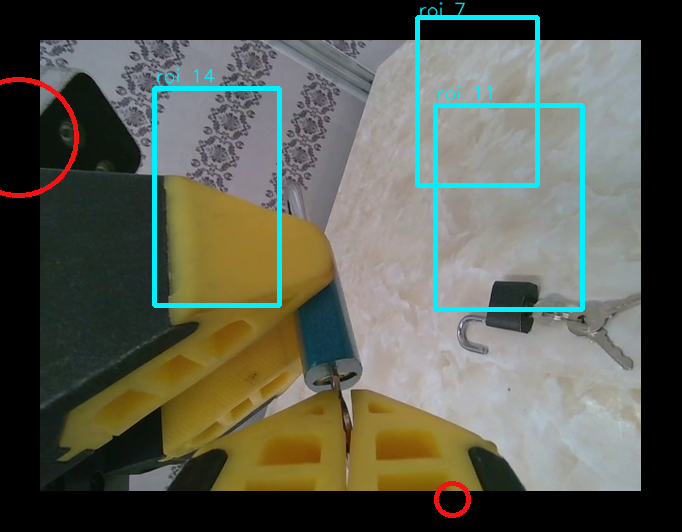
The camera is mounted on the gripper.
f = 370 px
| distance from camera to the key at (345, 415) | 0.076 meters |
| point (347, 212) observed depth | 0.570 meters |
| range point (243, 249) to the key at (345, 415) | 0.040 meters |
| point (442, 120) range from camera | 0.407 meters |
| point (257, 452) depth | 0.064 meters |
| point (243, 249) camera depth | 0.076 meters |
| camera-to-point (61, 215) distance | 0.073 meters |
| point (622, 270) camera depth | 0.195 meters |
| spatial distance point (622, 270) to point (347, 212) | 0.410 meters |
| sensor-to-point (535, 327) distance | 0.229 meters |
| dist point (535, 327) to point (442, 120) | 0.269 meters |
